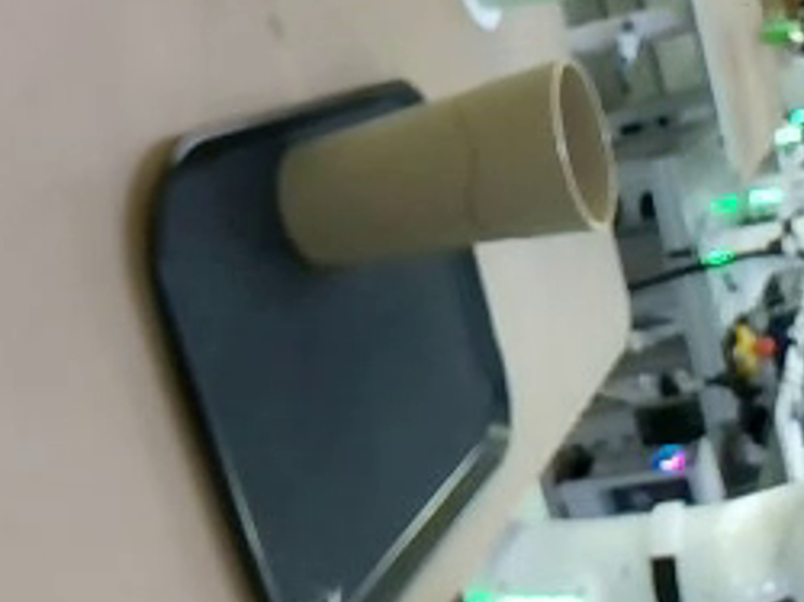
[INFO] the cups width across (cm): 7.2
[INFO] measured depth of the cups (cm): 55.6
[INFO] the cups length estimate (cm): 17.4
